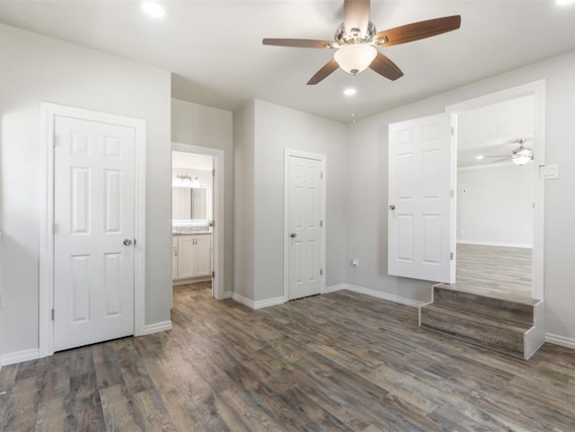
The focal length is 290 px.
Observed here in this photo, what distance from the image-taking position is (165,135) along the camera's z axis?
328cm

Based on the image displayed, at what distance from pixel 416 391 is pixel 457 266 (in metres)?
3.75

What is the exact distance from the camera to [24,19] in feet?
8.10

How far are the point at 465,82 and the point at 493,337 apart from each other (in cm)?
280

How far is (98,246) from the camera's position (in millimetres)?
2910

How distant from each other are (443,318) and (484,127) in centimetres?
410

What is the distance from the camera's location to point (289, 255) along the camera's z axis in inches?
170

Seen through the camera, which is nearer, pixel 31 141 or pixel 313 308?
pixel 31 141

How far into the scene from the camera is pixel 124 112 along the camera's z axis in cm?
304

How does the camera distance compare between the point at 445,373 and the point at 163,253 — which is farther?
the point at 163,253

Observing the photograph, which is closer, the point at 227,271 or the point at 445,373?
the point at 445,373

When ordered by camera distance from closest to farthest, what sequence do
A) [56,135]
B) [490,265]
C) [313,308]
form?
1. [56,135]
2. [313,308]
3. [490,265]

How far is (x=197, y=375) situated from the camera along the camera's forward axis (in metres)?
2.34

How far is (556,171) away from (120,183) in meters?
4.31

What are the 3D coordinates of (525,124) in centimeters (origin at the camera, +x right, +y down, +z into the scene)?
(436, -166, 517)

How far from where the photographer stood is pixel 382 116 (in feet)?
14.6

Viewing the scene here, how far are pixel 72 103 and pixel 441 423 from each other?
12.6ft

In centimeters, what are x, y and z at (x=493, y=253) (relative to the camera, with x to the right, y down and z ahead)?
(512, 93, 707)

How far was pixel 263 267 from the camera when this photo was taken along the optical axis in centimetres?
407

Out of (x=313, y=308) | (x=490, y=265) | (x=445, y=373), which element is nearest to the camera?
(x=445, y=373)

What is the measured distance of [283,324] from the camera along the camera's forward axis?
3418mm

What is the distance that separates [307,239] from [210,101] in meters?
2.42

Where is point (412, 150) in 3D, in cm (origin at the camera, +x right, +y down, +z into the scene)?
(167, -87, 384)
